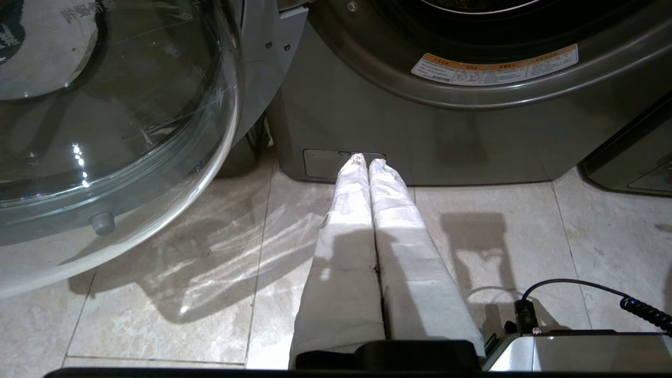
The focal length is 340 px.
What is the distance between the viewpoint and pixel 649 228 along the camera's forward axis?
2.475ft

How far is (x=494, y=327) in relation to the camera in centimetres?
65.9

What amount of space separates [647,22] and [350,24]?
0.389 metres

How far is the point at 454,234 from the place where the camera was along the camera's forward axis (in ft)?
2.442

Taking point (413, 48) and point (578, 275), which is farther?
point (578, 275)

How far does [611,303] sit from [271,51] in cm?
79.8

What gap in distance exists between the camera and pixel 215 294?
679 millimetres

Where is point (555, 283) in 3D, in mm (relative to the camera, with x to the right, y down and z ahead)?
(456, 187, 697)

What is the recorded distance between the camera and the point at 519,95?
0.529 meters

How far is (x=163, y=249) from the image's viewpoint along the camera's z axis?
72.0 cm

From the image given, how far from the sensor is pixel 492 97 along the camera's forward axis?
53.3cm

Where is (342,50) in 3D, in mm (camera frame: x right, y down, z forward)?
(10, -191, 457)

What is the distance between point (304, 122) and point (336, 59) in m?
0.150

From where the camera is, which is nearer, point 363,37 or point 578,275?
point 363,37

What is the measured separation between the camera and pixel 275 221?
751 millimetres

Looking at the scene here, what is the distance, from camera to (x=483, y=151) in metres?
0.656

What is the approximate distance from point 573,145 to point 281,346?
677 millimetres

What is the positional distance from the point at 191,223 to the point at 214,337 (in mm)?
245

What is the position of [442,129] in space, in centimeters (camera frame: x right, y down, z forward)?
(18.7, -11.0, 59.2)

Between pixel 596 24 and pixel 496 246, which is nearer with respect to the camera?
pixel 596 24

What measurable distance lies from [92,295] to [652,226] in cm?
120.9
